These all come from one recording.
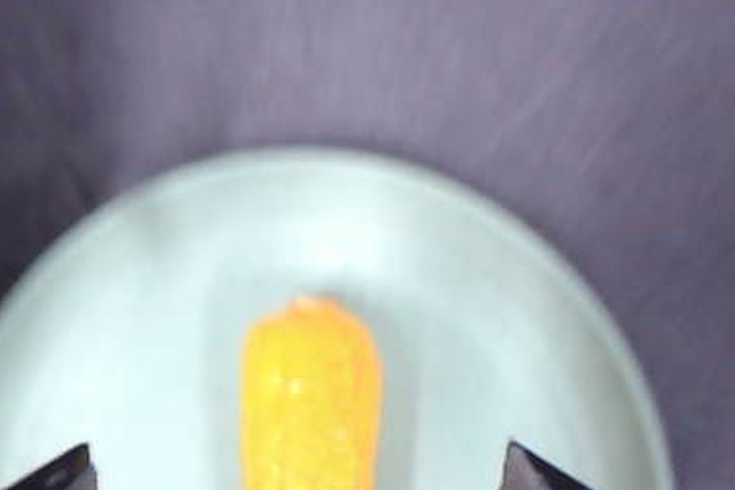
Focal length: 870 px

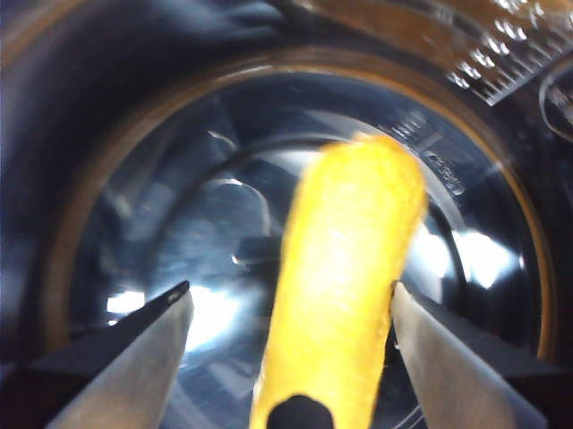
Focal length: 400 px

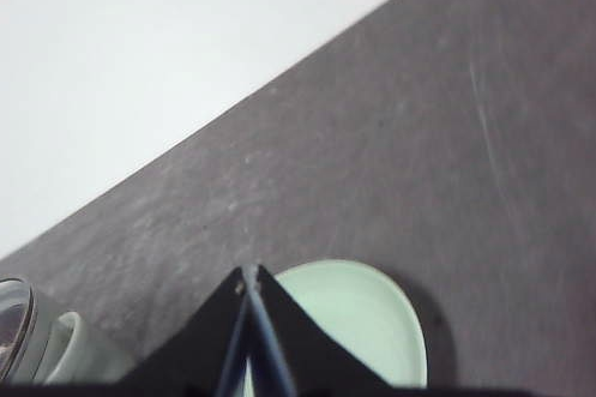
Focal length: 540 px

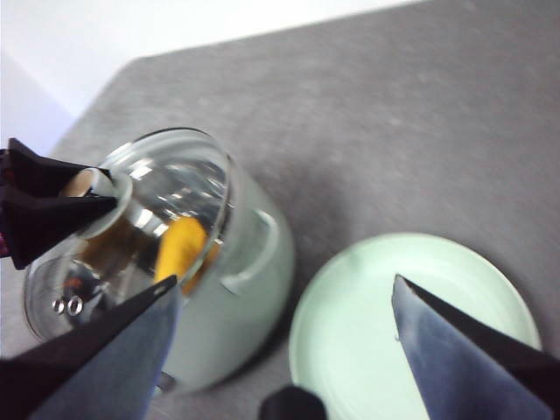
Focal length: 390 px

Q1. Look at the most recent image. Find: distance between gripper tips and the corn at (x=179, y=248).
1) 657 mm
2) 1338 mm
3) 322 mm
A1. 3)

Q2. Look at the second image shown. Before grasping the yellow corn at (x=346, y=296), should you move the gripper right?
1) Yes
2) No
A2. 1)

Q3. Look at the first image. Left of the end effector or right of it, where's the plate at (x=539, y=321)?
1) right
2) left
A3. 1)

